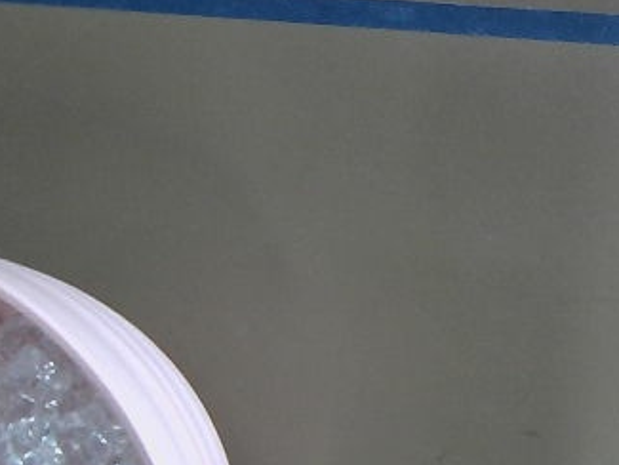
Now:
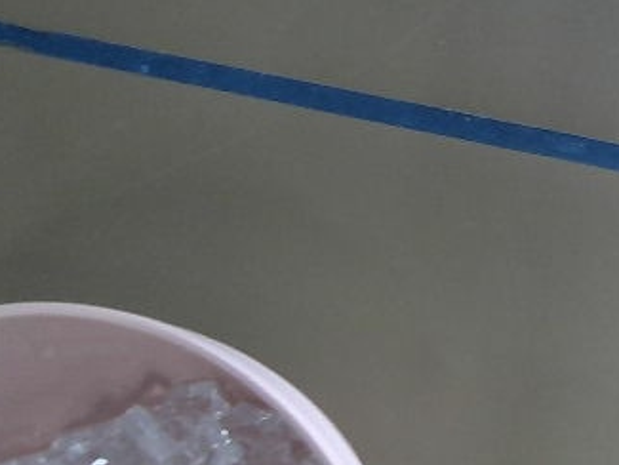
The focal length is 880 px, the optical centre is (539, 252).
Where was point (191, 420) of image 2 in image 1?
[13, 350]
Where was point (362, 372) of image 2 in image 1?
[208, 286]
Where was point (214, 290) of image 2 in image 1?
[46, 218]
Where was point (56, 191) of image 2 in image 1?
out of view
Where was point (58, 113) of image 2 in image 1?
out of view
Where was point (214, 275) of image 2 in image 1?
[44, 202]
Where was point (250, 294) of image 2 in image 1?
[83, 217]
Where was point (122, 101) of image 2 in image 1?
out of view
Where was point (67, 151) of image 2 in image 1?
out of view
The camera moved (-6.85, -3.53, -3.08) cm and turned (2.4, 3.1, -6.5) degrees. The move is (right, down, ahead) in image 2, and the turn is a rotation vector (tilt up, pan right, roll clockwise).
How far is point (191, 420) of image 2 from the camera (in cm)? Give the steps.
In image 1: (13, 350)
Lens distortion: small
Without the rotation = (13, 350) rotated by (-2.4, -3.1, 6.5) degrees = (-66, 326)
Parallax in x = -66 - 191 = -257 px
Pixels from centre = -66 - 539 = -605 px
Depth = (focal length * move right - pixels from centre * move ahead) / parallax = (880 * (-6.85) - (-605) * (-3.08)) / (-257) = (-6028 - 1863.4) / (-257) = -7891.4 / (-257) = 30.7 cm
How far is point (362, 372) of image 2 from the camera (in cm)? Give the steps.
In image 1: (208, 286)
Lens distortion: small
Without the rotation = (208, 286) rotated by (-2.4, -3.1, 6.5) degrees = (148, 283)
Parallax in x = 148 - 362 = -214 px
Pixels from centre = 148 - 539 = -391 px
Depth = (focal length * move right - pixels from centre * move ahead) / parallax = (880 * (-6.85) - (-391) * (-3.08)) / (-214) = (-6028 - 1204.28) / (-214) = -7232.28 / (-214) = 33.8 cm
